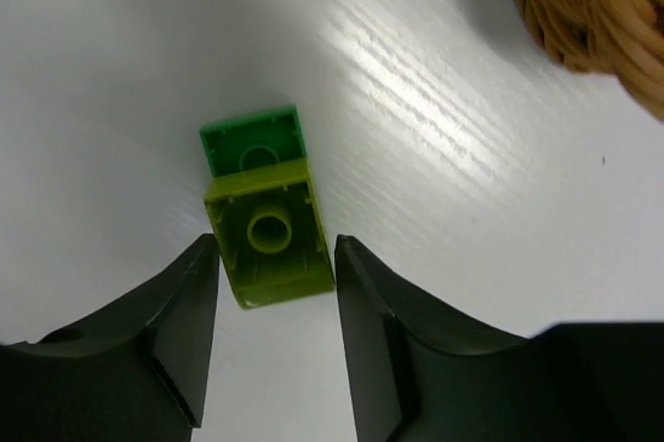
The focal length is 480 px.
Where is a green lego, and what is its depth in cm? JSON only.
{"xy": [261, 139], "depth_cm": 15.9}
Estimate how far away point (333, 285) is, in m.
0.160
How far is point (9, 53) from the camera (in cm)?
15.3
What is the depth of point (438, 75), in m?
0.156
